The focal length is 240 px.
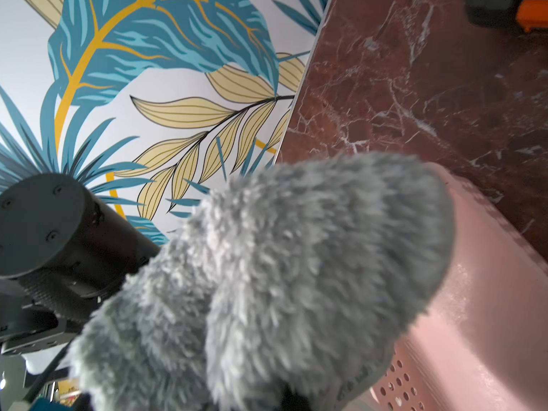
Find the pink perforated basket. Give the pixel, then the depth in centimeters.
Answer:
[504, 328], 27.2 centimeters

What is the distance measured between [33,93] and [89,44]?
12.7 cm

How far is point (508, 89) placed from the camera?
27.1 cm

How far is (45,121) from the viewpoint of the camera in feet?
1.395

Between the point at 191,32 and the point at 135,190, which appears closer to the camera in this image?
the point at 191,32

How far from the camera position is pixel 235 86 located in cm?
55.7

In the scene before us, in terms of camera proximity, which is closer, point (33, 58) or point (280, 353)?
point (280, 353)

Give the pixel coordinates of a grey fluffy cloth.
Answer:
(295, 271)

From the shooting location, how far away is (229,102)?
1.875 feet

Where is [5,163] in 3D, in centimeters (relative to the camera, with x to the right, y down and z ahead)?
(-51.0, -7.4, 43.0)

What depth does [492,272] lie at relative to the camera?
0.280 meters

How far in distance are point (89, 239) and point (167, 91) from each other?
457 mm

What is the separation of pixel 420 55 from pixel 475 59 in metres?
0.068

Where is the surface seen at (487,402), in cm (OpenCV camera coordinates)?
(23.7, 20.5, 28.3)

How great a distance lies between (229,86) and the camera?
54.8cm

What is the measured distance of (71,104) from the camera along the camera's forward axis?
16.90 inches

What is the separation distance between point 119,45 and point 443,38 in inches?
20.01

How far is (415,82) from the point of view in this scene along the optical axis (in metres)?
0.348

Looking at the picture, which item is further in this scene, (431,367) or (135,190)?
(135,190)
